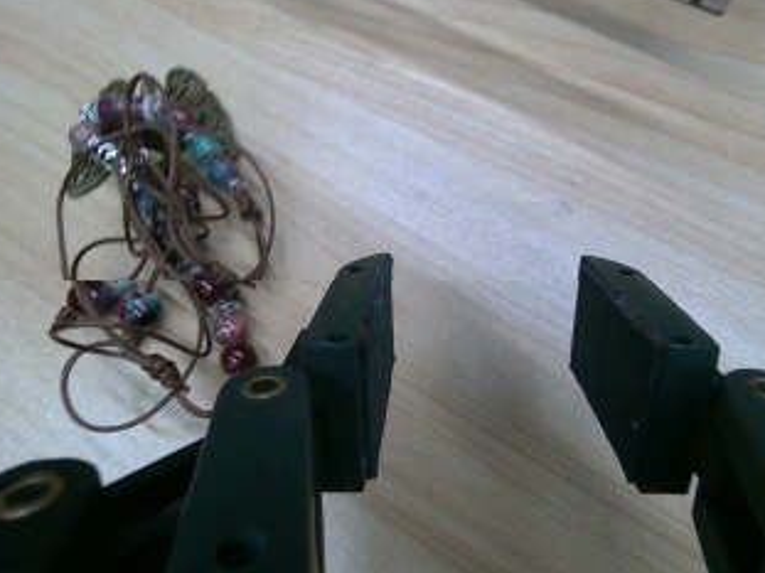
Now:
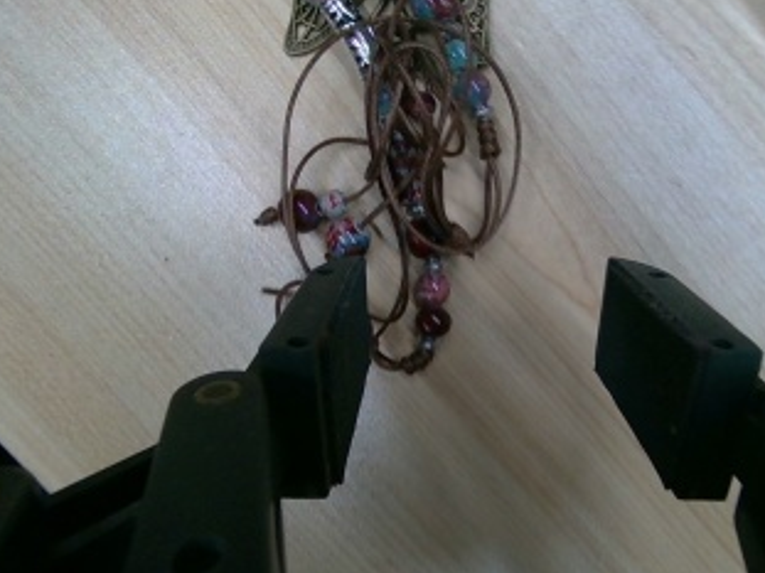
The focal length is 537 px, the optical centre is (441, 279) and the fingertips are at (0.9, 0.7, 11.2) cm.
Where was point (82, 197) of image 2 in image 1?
out of view
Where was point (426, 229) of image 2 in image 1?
[204, 279]
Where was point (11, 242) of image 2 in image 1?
out of view
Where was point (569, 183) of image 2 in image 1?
[329, 220]
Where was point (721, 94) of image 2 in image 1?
[429, 124]
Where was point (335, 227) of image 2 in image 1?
[123, 299]
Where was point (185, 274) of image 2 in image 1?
out of view
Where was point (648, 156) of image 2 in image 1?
[389, 181]
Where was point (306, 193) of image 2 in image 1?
[92, 281]
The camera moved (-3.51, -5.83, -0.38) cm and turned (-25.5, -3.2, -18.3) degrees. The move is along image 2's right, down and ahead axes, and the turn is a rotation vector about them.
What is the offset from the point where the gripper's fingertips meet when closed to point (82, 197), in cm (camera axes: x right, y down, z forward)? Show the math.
Same point in image 1: out of view, so can't triangulate
Depth by eye ≈ 12.6 cm
Right of the camera = (x − centre x) × depth / focal length = (82 − 441) × 12.6 / 537 = -8.4 cm
Down from the camera = (y − centre y) × depth / focal length = (197 − 279) × 12.6 / 537 = -1.9 cm
From the fingertips = (right, down, depth) − fingertips = (-8.4, -1.9, 12.6) − (0.9, 0.7, 11.2) = (-9.3, -2.6, 1.4) cm
Would closing now pinch that exact spot? no
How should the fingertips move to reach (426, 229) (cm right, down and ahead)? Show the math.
Same point in image 1: (204, 279)
Lens distortion: small
Corrected for the turn = (204, 279) rotated by (25.5, 3.2, 18.3) degrees = (263, -53)
Disparity in y = -53 − 229 = -282 px
Pixels from centre = -53 − 279 = -332 px
Depth = (focal length × move down − pixels from centre × move ahead) / disparity = (537 × (-5.83) − (-332) × (-0.38)) / (-282) = (-3130.71 − 126.16) / (-282) = -3256.87 / (-282) = 11.5 cm
Right of the camera = (x − centre x) × depth / focal length = (426 − 441) × 11.5 / 537 = -0.3 cm
Down from the camera = (y − centre y) × depth / focal length = (229 − 279) × 11.5 / 537 = -1.1 cm
From the fingertips = (right, down, depth) − fingertips = (-0.3, -1.1, 11.5) − (0.9, 0.7, 11.2) = (-1.2, -1.8, 0.3) cm
Would closing now pinch that exact spot? maybe
